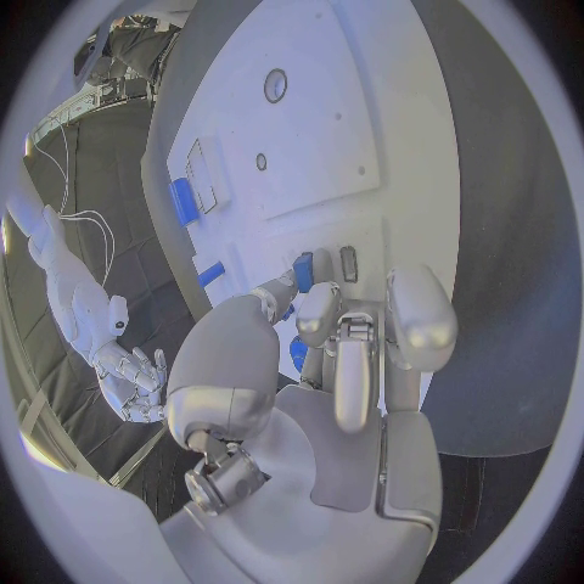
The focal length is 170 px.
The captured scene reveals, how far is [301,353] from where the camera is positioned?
203mm

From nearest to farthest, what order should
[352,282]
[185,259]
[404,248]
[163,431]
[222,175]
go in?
[404,248], [352,282], [222,175], [185,259], [163,431]

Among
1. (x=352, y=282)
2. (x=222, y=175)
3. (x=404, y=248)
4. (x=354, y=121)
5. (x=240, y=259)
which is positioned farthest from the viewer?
(x=240, y=259)

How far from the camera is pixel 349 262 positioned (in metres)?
0.118

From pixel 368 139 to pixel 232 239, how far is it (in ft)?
0.581

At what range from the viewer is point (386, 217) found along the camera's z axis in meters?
0.095

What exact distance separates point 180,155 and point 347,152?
26.1 cm

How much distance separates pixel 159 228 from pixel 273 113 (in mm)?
544

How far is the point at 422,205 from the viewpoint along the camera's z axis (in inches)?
3.03

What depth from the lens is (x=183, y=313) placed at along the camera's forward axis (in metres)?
1.009

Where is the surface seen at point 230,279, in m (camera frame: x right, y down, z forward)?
(-0.093, -0.016, 0.231)

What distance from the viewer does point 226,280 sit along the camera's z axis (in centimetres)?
23.9

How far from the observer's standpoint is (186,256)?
0.361 metres

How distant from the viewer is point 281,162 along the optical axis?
111mm

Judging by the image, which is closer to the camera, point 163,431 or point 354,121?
point 354,121

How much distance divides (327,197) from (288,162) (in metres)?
0.037

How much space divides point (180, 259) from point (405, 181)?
50.8 cm

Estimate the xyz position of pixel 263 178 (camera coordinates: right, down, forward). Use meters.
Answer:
(-0.027, -0.079, 0.128)

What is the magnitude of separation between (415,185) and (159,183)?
1.626 feet

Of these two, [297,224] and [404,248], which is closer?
[404,248]

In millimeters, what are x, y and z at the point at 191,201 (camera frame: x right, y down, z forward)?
(-156, -111, 209)

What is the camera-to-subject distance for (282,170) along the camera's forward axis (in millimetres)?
114

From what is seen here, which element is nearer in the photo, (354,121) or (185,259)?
(354,121)
